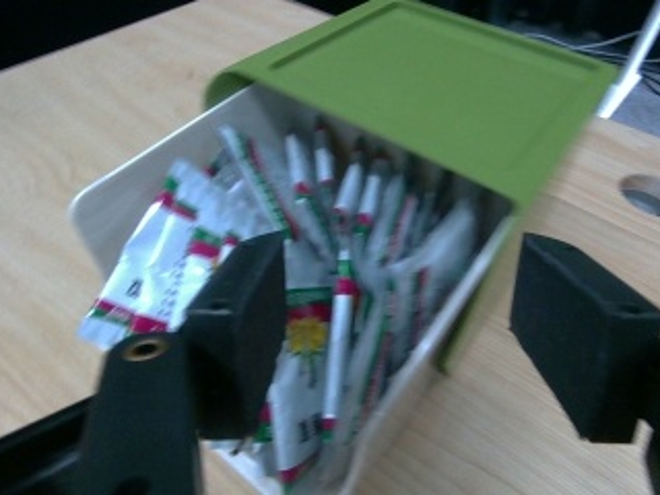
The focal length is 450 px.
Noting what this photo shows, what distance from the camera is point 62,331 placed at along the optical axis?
262 millimetres

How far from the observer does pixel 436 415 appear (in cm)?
22.7

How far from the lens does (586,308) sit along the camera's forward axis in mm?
71

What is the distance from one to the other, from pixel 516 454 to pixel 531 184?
141 mm

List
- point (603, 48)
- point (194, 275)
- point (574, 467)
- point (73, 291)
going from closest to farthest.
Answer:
point (194, 275), point (574, 467), point (73, 291), point (603, 48)

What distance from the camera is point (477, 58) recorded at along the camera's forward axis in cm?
21.7

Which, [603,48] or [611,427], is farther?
[603,48]

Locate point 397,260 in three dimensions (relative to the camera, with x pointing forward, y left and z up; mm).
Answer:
(183, -28, -6)

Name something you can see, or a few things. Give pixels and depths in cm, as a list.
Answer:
- packets (322, 269): 19.3 cm
- lid (425, 83): 20.0 cm

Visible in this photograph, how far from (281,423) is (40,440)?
0.318ft

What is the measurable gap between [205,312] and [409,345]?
0.376ft

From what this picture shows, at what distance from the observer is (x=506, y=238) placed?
5.71 inches

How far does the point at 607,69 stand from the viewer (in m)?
0.21

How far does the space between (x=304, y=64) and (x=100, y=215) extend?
10.9 cm

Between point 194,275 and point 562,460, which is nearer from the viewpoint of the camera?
point 194,275

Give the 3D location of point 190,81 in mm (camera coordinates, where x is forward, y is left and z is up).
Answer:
(447, 136, 163)

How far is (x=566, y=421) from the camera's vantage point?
0.22 meters

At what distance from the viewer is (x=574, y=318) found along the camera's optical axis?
2.95 inches
